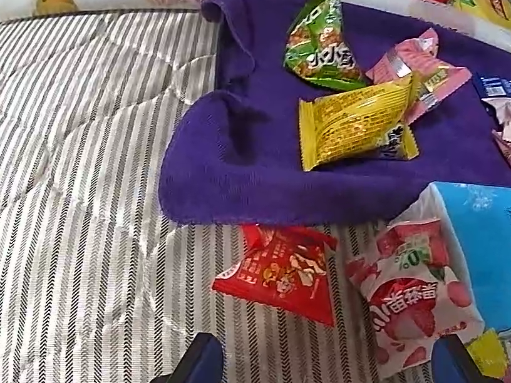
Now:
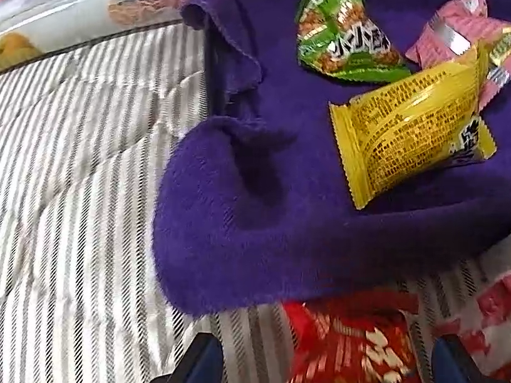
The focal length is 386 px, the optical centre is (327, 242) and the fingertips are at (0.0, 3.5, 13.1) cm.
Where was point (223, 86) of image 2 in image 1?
[226, 70]
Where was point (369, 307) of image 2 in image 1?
[301, 233]
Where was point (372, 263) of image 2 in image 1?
[310, 207]
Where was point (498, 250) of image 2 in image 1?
[400, 217]
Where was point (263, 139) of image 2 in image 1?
[249, 114]
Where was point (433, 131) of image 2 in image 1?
[367, 128]
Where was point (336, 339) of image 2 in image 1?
[276, 241]
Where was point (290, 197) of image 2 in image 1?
[260, 156]
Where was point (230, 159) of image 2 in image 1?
[226, 121]
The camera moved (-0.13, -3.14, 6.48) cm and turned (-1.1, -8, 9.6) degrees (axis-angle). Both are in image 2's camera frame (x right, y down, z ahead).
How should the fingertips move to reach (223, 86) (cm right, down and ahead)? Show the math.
In image 1: (226, 70)
Lens distortion: too large to triangulate
Depth ≈ 17.4 cm
Right of the camera ≈ -5.1 cm
Down from the camera ≈ -7.7 cm
Offset = (right, down, depth) - fingertips = (-5.1, -7.7, 17.4) - (0.0, 3.5, 13.1) = (-5.1, -11.2, 4.3) cm
If I closed now, would that point be between the fingertips? no
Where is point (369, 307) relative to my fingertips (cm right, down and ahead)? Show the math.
In image 1: (301, 233)
Lens distortion: small
With the camera's turn undone = (301, 233) rotated by (1.1, 8, -9.6) degrees = (353, 226)
Disparity in y = 226 - 307 = -81 px
Pixels from centre = 226 - 242 = -16 px
Depth = (focal length · move down - pixels from centre · move ahead) / disparity = (386 · (-3.14) - (-16) · 6.48) / (-81) = (-1212.04 - (-103.68)) / (-81) = -1108.36 / (-81) = 13.7 cm
Right of the camera = (x - centre x) · depth / focal length = (369 - 327) · 13.7 / 386 = 1.5 cm
Down from the camera = (y - centre y) · depth / focal length = (307 - 242) · 13.7 / 386 = 2.3 cm
Offset = (right, down, depth) - fingertips = (1.5, 2.3, 13.7) - (0.0, 3.5, 13.1) = (1.5, -1.2, 0.6) cm
If I closed now, would that point be between the fingertips? maybe
